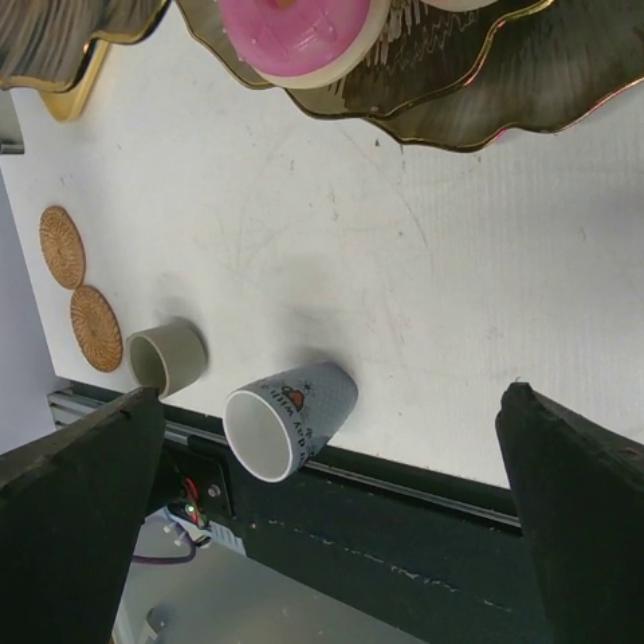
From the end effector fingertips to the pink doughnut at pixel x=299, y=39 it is 133 millimeters.
